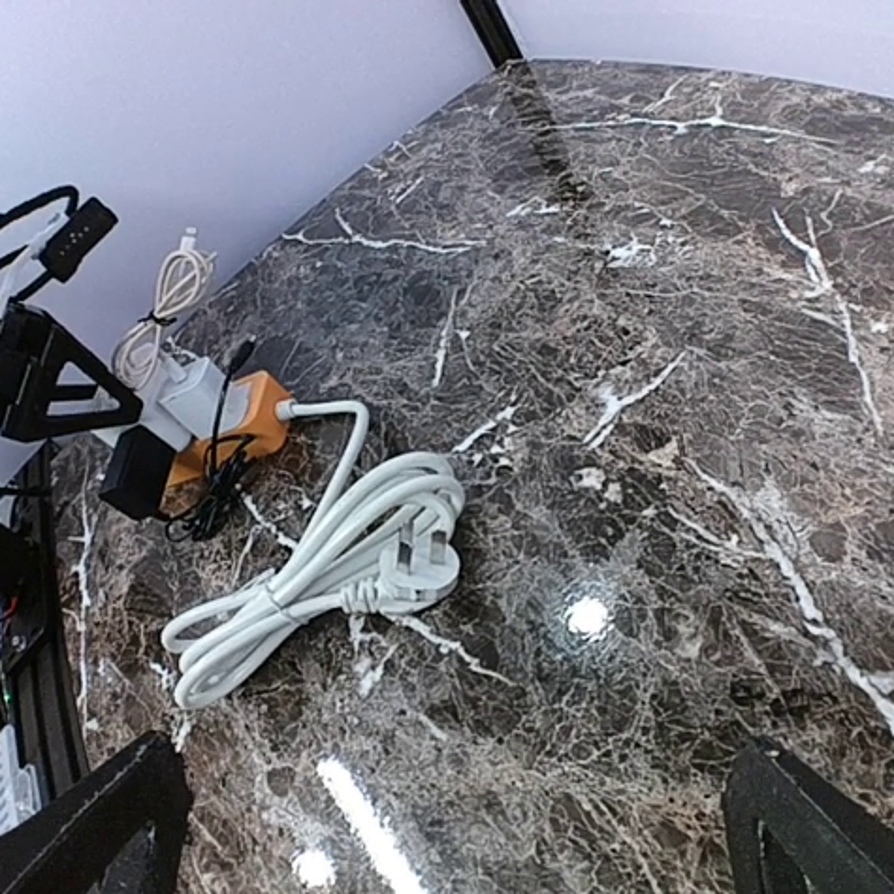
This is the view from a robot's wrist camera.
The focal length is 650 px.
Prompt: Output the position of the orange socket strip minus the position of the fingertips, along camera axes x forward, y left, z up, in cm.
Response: 30.1, 12.3, 7.1

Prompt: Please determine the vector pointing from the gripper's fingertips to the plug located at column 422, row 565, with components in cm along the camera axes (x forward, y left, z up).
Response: 18.6, 1.5, 0.3

